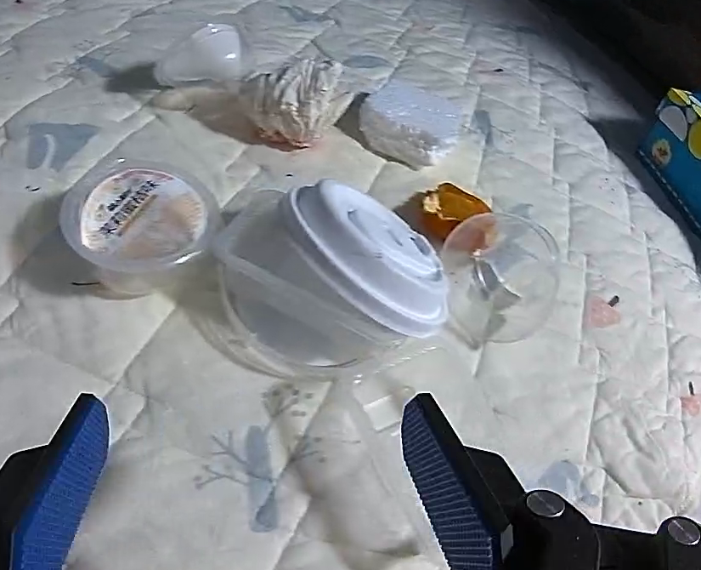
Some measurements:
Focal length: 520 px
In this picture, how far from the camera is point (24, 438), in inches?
Point (24, 438) sits about 6.7 in away.

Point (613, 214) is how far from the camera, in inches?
Approximately 15.2 in.

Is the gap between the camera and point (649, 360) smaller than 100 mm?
no

